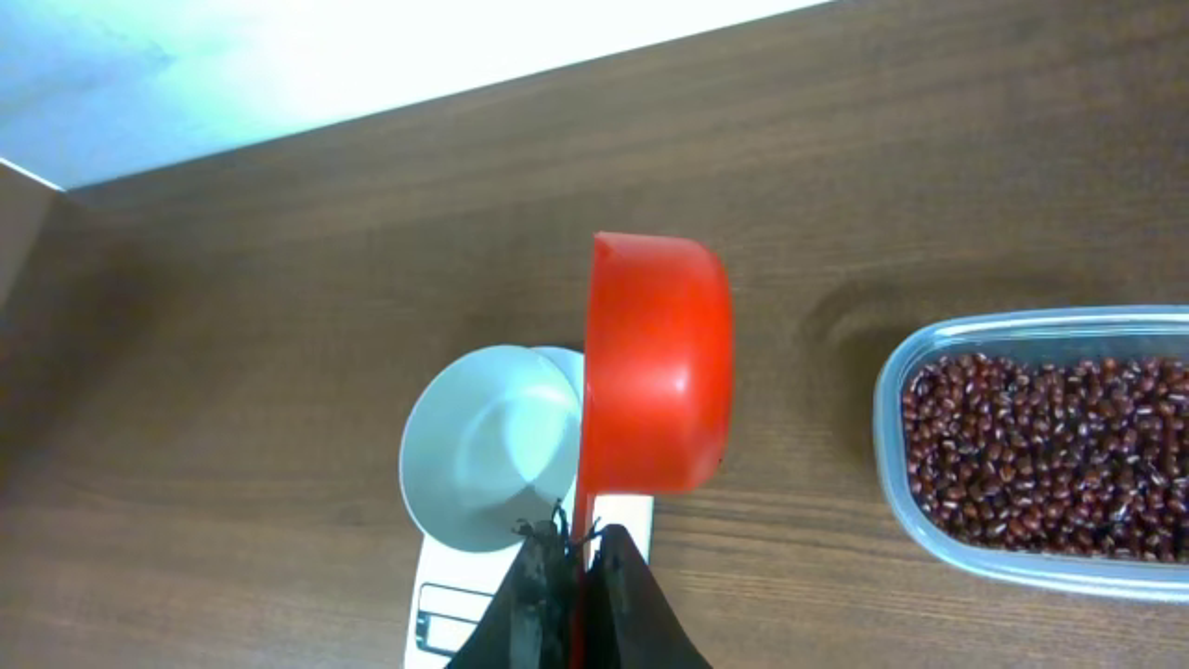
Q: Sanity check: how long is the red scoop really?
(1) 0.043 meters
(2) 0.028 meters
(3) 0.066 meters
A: 1
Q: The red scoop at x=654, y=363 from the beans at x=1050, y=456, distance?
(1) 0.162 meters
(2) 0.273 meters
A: 2
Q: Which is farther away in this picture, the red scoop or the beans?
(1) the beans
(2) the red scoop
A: 1
